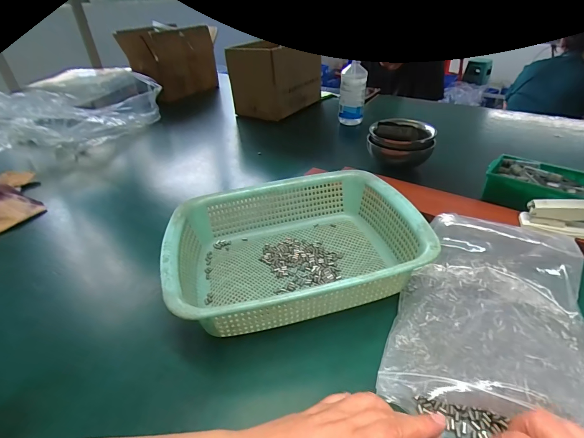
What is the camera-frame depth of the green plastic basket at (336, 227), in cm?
40.2
